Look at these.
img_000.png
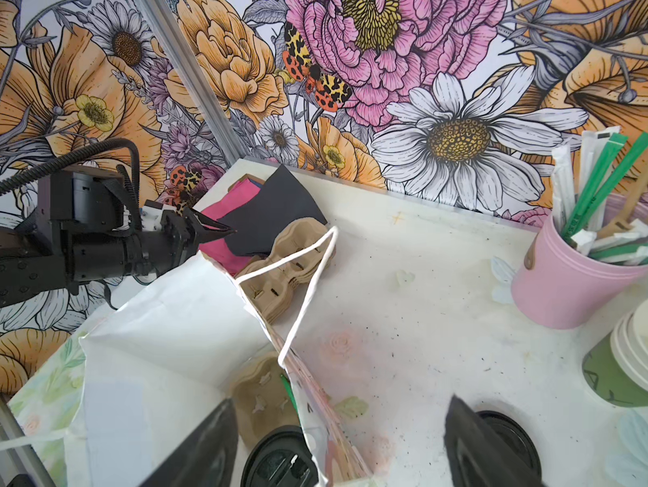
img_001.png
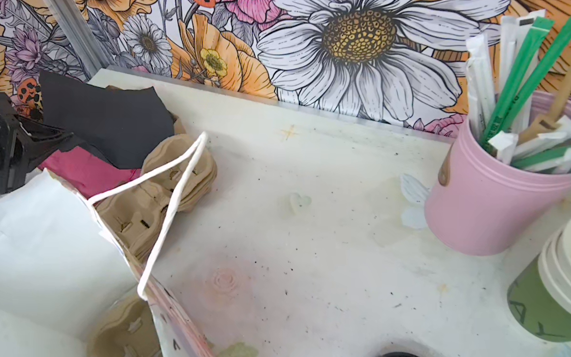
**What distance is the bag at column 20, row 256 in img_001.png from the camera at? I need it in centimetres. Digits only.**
23.5

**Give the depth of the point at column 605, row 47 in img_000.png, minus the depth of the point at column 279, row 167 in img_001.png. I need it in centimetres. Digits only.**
-24.4

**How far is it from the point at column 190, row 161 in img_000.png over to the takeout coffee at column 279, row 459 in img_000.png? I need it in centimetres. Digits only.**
73.7

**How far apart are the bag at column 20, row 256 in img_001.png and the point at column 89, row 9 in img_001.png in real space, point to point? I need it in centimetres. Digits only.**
63.9

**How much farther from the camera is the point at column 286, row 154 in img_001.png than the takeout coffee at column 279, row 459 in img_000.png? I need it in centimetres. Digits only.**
30.6

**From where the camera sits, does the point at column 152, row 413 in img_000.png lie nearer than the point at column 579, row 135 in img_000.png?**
Yep.

